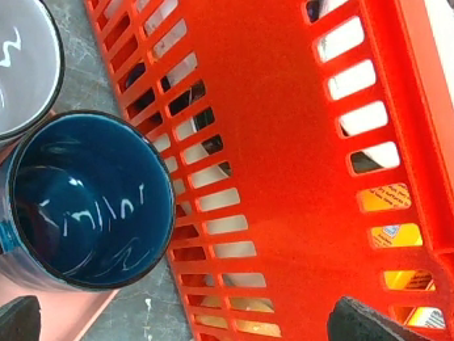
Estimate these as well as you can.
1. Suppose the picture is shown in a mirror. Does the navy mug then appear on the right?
Yes
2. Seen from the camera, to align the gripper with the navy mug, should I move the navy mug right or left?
Right
